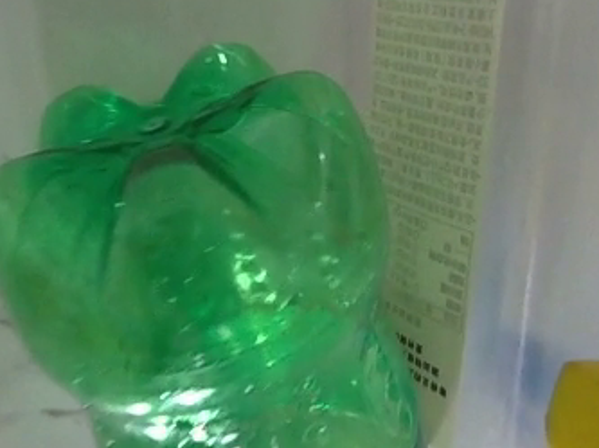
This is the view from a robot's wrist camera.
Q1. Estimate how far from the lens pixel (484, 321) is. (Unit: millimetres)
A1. 150 millimeters

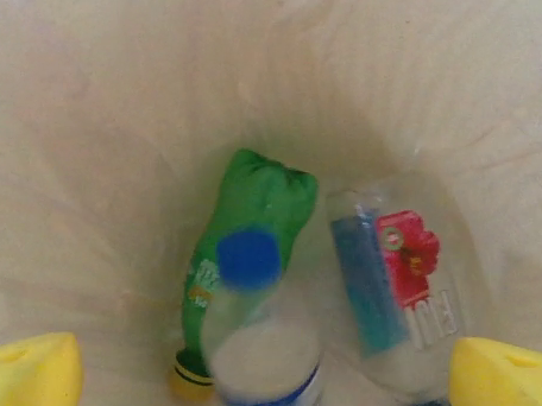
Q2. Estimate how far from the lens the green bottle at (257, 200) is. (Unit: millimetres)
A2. 286 millimeters

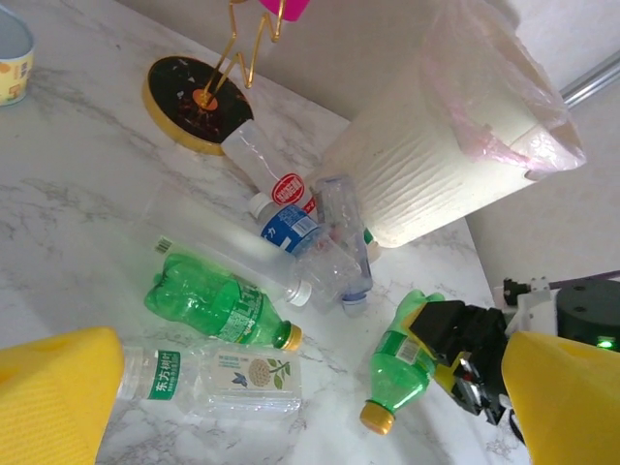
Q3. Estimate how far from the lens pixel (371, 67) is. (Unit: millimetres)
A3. 703 millimeters

